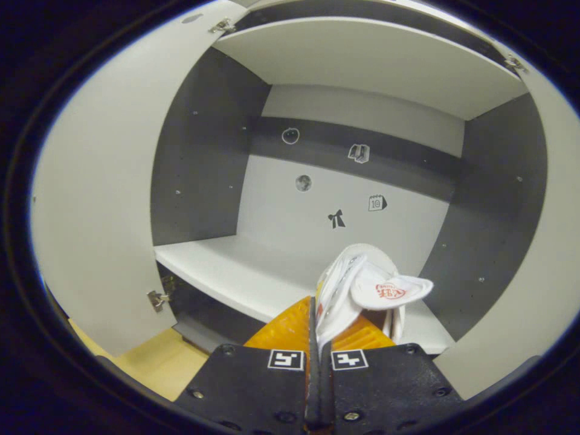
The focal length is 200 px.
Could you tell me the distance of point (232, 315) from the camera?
0.38 meters

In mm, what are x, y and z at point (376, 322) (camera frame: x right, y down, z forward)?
(57, 82, 104)

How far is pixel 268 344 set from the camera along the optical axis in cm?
7.8

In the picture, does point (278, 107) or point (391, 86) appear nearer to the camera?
point (391, 86)

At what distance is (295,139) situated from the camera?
1.377 ft

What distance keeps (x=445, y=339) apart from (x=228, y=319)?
1.374ft

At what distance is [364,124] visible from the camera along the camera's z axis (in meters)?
0.36

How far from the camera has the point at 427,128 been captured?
300 mm

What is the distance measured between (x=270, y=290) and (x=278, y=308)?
0.05m

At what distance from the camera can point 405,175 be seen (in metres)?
0.34

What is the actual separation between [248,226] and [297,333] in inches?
17.27

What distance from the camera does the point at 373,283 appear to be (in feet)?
0.40

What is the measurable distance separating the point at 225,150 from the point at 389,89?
1.276ft

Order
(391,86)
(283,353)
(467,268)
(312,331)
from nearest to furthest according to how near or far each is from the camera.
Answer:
1. (283,353)
2. (312,331)
3. (467,268)
4. (391,86)

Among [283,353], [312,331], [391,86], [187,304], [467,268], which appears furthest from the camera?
[187,304]

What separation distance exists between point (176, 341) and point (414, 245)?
0.67m

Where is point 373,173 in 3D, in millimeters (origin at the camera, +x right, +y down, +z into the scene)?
(174, -108, 370)

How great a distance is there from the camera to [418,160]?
324 mm

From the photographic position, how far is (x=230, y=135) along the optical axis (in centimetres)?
36.7

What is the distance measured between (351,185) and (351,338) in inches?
14.20

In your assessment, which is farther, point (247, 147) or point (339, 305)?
point (247, 147)

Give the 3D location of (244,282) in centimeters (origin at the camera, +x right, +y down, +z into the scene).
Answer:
(-7.1, 10.9, 26.9)

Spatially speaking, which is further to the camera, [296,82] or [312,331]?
[296,82]
